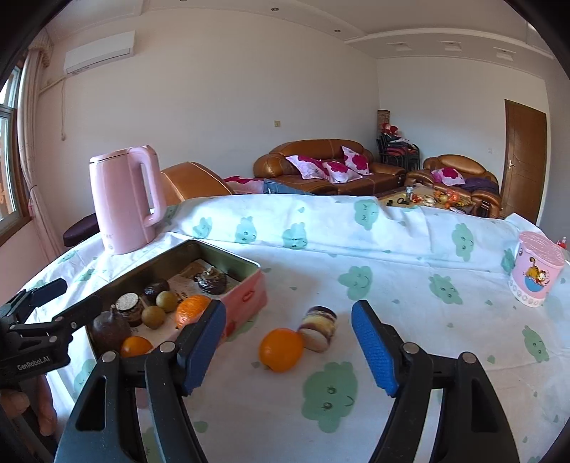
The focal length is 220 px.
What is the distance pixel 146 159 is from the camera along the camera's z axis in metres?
0.326

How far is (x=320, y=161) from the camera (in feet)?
7.798

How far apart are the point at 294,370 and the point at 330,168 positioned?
2443 millimetres

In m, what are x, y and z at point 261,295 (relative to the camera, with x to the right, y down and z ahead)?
(-0.029, 0.055, 0.234)

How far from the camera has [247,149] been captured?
7.677ft

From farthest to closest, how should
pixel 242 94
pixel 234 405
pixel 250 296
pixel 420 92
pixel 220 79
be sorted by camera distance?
pixel 420 92
pixel 242 94
pixel 220 79
pixel 250 296
pixel 234 405

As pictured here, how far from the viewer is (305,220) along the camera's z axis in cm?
35.8

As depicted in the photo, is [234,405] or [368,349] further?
[234,405]

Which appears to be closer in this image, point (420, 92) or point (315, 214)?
point (315, 214)

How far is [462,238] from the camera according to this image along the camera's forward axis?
0.269 m

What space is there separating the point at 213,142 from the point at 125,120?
3.347ft

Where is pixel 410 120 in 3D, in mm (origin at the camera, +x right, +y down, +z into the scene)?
(2295, -2316, 3109)

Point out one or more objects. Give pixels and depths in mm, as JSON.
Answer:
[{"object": "orange", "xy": [280, 349], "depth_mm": 158}]

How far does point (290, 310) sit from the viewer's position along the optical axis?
0.235 meters

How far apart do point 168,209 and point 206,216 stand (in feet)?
0.414

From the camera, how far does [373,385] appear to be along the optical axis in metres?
0.144

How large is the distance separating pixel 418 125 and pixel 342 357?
4.354m

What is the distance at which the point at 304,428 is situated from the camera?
118 mm
